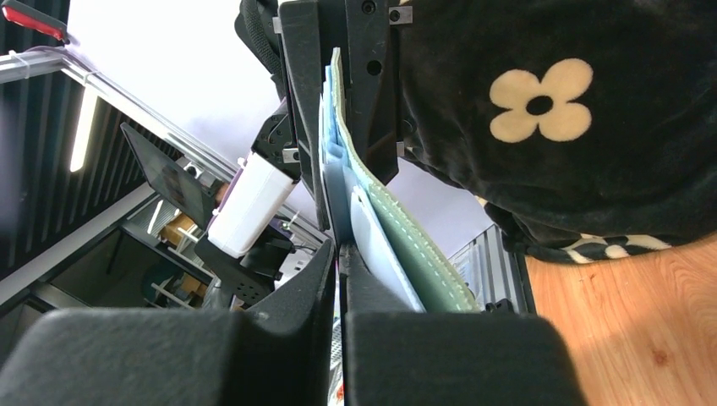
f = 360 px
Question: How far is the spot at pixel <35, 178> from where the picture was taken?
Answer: 117.2 inches

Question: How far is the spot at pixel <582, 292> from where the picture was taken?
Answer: 18.0 inches

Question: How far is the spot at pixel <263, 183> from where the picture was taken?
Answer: 14.9 inches

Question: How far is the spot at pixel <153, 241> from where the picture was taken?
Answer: 172.9 inches

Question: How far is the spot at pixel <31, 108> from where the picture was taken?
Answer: 100.4 inches

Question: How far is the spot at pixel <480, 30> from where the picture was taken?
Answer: 14.5 inches

